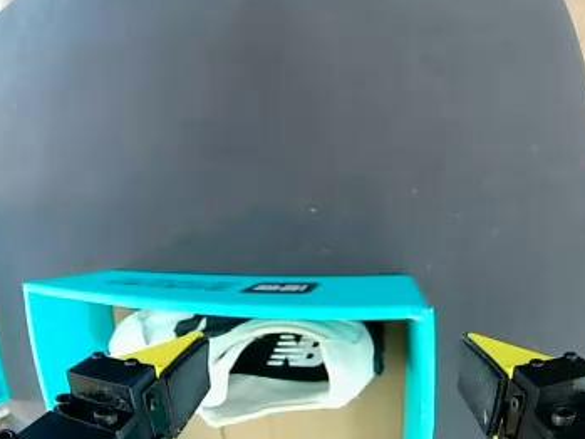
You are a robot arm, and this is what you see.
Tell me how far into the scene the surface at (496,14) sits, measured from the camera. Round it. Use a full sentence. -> The camera sees the surface at (496,14) at a depth of 30 centimetres.
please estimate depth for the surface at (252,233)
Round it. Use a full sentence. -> The estimated depth of the surface at (252,233) from the camera is 37 centimetres.
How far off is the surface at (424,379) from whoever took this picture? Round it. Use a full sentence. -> From where the picture was taken, the surface at (424,379) is about 19 centimetres away.
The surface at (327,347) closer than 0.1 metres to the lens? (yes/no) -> No
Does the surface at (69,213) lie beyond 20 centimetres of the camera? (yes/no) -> Yes
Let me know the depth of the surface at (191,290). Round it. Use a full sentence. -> The distance between the lens and the surface at (191,290) is 28 centimetres.
